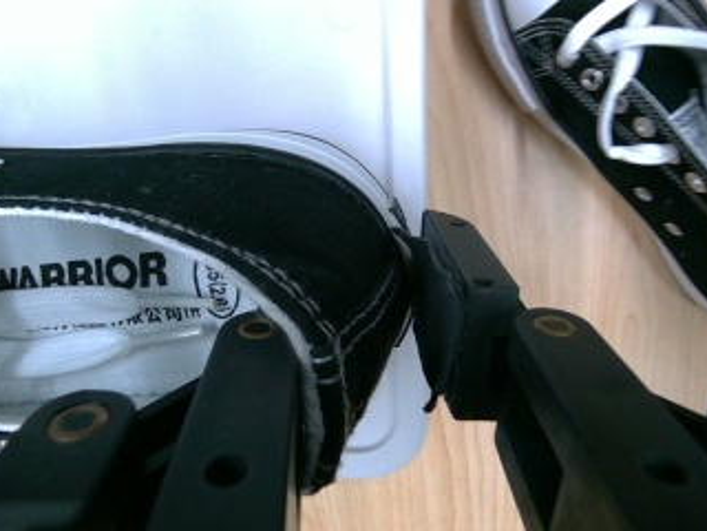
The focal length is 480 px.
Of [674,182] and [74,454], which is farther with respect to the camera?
[674,182]

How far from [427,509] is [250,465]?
1.110 ft

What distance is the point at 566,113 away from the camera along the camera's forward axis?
23.8cm

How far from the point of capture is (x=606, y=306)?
0.294m

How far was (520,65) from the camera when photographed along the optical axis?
0.789 feet

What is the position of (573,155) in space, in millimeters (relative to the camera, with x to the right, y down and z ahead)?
(127, -63, 277)

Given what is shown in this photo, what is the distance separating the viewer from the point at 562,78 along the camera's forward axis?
0.755 ft

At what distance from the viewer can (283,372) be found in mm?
68

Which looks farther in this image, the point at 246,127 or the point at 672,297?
the point at 672,297

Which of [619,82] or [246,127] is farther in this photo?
[619,82]

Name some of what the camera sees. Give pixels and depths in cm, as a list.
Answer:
- matching sneaker (677,133): 20.1 cm

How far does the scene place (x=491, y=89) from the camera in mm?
275

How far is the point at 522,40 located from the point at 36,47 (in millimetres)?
205

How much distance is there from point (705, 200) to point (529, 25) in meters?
0.112

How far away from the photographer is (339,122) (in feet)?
0.415

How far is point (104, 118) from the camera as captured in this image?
13.6 centimetres

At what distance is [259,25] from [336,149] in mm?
38

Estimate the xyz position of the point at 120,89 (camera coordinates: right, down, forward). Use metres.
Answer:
(-0.066, -0.049, 0.134)
